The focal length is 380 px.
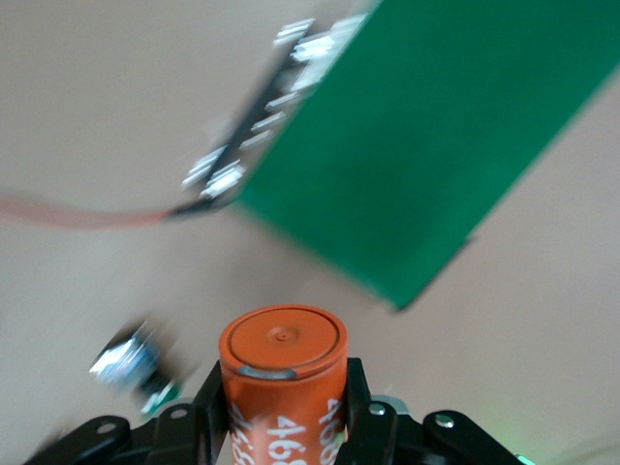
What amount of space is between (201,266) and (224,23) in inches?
7.64

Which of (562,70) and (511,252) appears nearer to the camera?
(562,70)

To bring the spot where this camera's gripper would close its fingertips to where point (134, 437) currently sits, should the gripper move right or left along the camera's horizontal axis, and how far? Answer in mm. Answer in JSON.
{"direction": "left", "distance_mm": 43}

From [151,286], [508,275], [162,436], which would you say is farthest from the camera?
[508,275]

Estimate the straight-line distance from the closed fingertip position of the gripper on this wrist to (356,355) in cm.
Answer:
23.3

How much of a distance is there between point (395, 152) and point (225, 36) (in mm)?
150

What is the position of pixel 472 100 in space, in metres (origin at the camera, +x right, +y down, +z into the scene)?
(0.098, -0.084, 0.230)

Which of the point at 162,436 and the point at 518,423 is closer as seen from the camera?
the point at 162,436

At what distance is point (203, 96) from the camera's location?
28.1cm

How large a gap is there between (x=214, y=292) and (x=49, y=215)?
14.8 cm

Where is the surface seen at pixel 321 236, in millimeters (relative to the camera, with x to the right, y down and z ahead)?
(6, 0, 260)

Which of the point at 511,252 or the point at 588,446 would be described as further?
the point at 588,446

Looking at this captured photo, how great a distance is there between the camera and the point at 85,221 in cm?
30.9

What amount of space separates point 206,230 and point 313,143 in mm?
136

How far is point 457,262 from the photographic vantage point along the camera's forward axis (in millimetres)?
352

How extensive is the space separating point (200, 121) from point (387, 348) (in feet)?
0.91

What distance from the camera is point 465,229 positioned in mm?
261

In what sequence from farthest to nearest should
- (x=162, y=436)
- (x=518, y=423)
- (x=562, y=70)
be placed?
1. (x=518, y=423)
2. (x=562, y=70)
3. (x=162, y=436)

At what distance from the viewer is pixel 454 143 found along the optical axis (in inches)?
9.42

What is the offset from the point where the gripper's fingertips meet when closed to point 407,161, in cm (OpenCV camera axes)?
(7.1, -11.1, 7.7)

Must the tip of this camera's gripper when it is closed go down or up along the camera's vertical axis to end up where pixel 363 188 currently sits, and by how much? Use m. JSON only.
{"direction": "up", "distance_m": 0.094}

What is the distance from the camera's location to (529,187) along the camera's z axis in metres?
0.33

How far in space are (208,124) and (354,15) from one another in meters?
0.13

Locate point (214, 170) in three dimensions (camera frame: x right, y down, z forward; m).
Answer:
(-0.062, -0.042, 0.238)

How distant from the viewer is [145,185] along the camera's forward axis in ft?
0.99

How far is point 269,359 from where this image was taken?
0.12m

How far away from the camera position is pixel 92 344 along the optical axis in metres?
0.35
